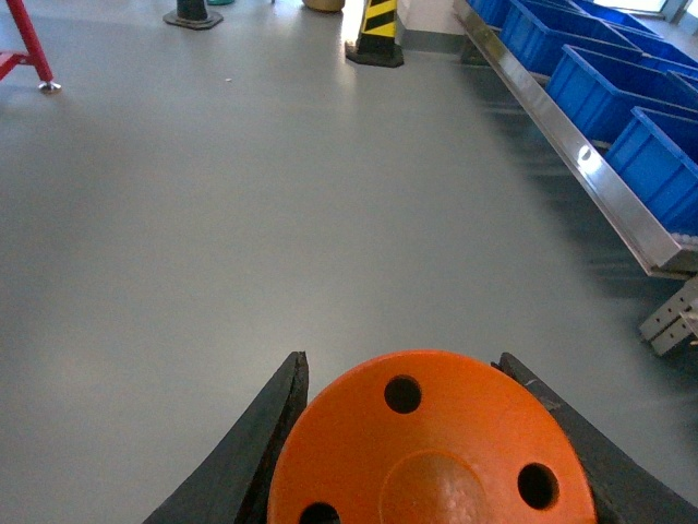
Depth comparison of the surface at (446, 392) and the surface at (299, 371): the farther is the surface at (299, 371).
Depth comparison of the surface at (437, 355) and the surface at (610, 115): the farther is the surface at (610, 115).
Depth comparison of the surface at (501, 61) and the orange cap at (431, 452): the farther is the surface at (501, 61).
In the real scene, the surface at (446, 392) and the orange cap at (431, 452) are separated by 1 centimeter, point to point.
Along the camera's viewing axis, the surface at (615, 213) is 129 centimeters out.
Going straight from the surface at (501, 61) to the surface at (437, 355) covers 219 centimeters.
The distance between the camera and the surface at (671, 119) comes out to 133 centimeters.
A string stretched from the surface at (615, 213) to the surface at (299, 371) would measure 144 centimeters.
